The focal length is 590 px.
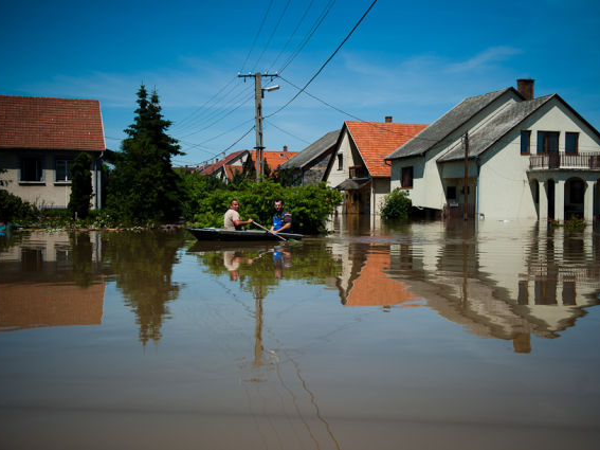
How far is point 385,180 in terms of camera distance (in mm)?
46547

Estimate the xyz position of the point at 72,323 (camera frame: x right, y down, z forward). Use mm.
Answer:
(-2649, 1146, 6937)

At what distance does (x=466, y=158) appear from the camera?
34.8 meters

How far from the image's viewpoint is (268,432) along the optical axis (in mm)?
3858

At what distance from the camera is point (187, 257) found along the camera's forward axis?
573 inches

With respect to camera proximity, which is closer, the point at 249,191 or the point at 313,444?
the point at 313,444

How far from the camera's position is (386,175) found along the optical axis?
45.7 m

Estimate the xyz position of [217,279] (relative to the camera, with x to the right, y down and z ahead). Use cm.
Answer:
(-147, 96, 1058)

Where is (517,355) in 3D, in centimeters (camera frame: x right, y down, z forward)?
(202, 121, 545)

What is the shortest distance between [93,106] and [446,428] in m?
36.2

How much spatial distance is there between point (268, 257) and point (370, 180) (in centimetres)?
3315

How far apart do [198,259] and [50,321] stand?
6.99m

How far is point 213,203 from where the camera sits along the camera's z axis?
21.7 meters

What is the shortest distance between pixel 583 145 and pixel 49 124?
32716 mm

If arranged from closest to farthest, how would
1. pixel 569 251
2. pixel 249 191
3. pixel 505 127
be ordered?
pixel 569 251 → pixel 249 191 → pixel 505 127

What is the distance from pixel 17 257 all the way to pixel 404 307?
10623mm

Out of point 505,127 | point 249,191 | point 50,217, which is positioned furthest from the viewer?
point 505,127

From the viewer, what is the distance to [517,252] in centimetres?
1570

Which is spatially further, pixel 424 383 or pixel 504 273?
pixel 504 273

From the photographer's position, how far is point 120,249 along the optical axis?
56.4ft

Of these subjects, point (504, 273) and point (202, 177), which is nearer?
point (504, 273)

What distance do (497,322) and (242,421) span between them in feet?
12.8

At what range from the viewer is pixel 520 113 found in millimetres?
37702
